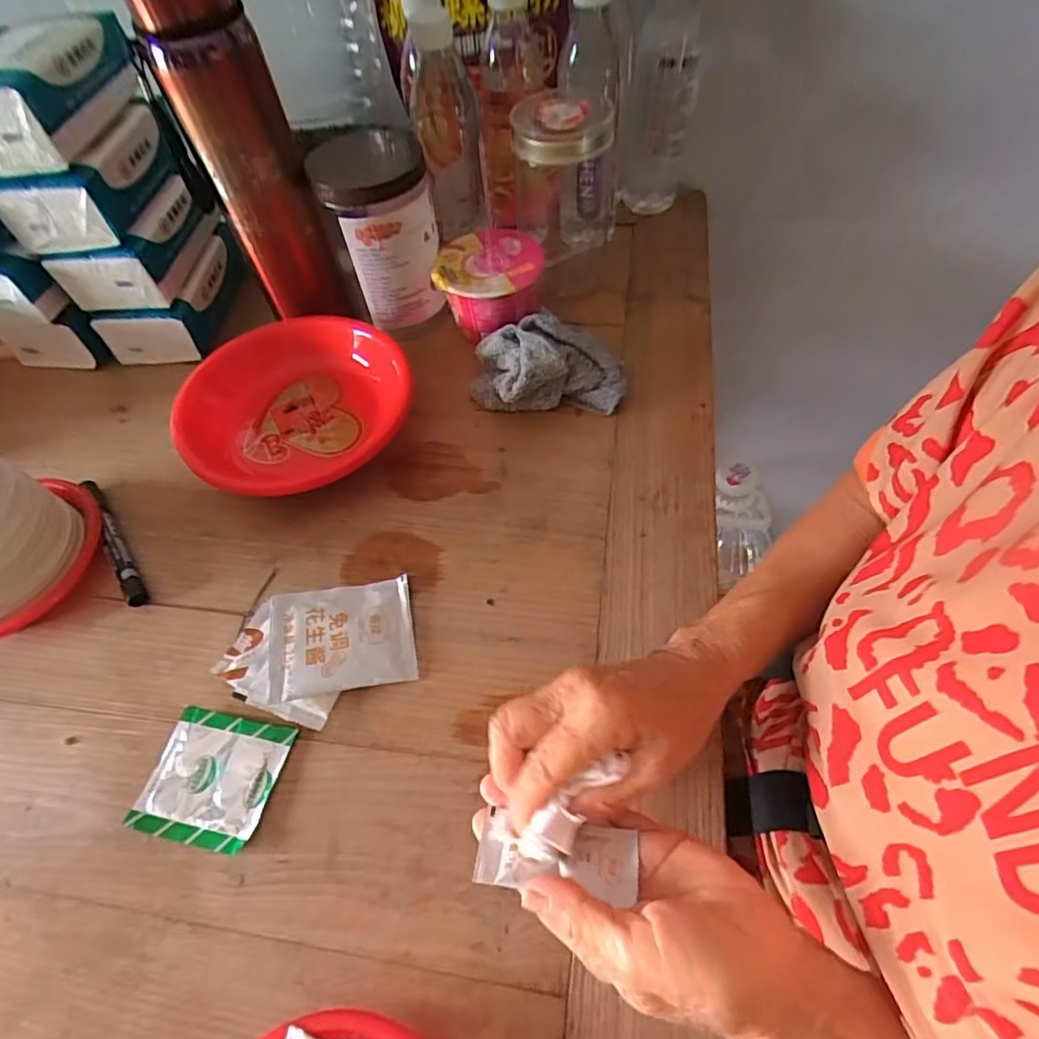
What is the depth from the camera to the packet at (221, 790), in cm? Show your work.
Edges: (238, 715), (181, 844)
True size across the line of sight ≈ 8.7 cm
Apparent size = √((238 - 181)² + (844 - 715)²) = 141 px
Focal length ≈ 590 px
Depth = focal length · true size / apparent size = 590 · 8.7 / 141 = 36.4 cm
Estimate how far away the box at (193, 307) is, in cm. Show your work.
Edges: (108, 350), (241, 254)
True size across the line of sight ≈ 16.4 cm
Apparent size = √((241 - 108)² + (350 - 254)²) = 164 px
Depth = focal length · true size / apparent size = 590 · 16.4 / 164 = 59.0 cm
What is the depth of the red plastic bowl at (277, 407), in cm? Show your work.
Edges: (171, 407), (409, 405)
True size across the line of sight ≈ 20.3 cm
Apparent size = √((409 - 171)² + (407 - 405)²) = 238 px
Depth = focal length · true size / apparent size = 590 · 20.3 / 238 = 50.3 cm
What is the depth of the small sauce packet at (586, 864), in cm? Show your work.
Edges: (478, 845), (639, 871)
True size across the line of sight ≈ 7.9 cm
Apparent size = √((639 - 478)² + (871 - 845)²) = 163 px
Depth = focal length · true size / apparent size = 590 · 7.9 / 163 = 28.6 cm
